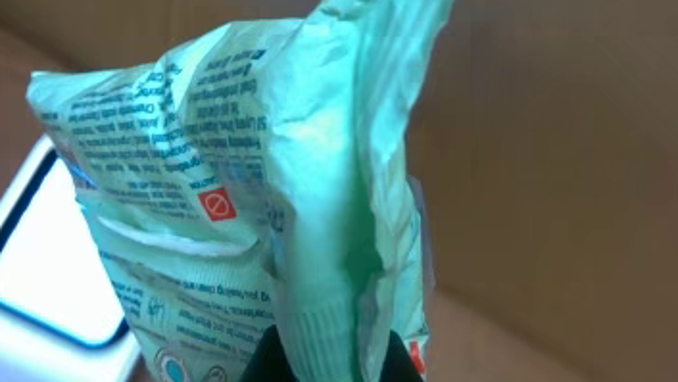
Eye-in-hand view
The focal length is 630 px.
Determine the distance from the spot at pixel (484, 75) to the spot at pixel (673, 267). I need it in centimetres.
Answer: about 13.8 centimetres
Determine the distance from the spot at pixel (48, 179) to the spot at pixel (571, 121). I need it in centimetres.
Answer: about 23.9 centimetres
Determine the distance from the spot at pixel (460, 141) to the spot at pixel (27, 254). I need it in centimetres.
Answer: about 20.9 centimetres
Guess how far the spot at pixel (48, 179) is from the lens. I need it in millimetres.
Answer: about 293 millimetres
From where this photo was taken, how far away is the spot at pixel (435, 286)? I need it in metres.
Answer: about 0.402 metres
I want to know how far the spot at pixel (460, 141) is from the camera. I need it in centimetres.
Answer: about 30.9 centimetres
